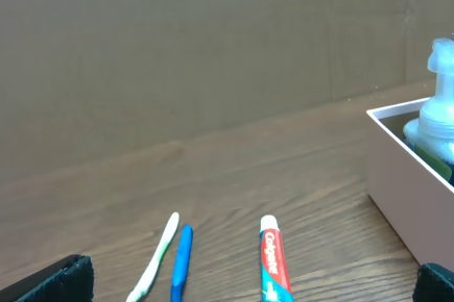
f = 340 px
Euclidean distance to the bottle at column 447, row 139 from fingertips - 22.2 cm
